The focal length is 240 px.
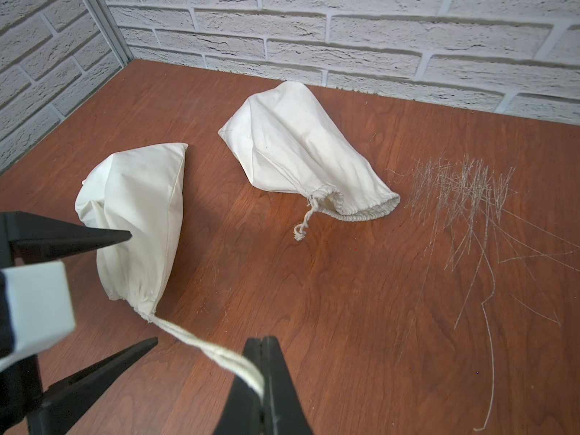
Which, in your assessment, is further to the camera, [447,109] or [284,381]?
[447,109]

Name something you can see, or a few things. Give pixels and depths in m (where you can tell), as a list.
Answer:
- floppy cream cloth soil bag (138, 195): 0.311 m
- thin white drawstring (189, 338)

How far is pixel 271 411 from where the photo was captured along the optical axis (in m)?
0.062

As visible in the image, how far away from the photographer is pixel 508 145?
0.409 meters

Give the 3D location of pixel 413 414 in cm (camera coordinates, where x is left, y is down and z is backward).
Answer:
(-11.7, 17.6, -25.1)

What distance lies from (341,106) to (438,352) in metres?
0.400

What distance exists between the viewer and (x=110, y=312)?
1.003 ft

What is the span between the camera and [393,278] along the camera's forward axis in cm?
31.6

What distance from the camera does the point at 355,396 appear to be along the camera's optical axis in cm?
25.9

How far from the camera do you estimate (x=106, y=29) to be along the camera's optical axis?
0.599 m

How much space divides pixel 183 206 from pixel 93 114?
15.94 inches

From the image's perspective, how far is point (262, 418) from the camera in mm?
63

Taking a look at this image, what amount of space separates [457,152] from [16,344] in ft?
1.661

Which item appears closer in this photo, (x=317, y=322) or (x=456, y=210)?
(x=317, y=322)

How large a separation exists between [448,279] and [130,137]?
60.4cm

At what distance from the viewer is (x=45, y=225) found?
0.482ft

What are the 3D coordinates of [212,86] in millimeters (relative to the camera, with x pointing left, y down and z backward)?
(190, -293, -564)
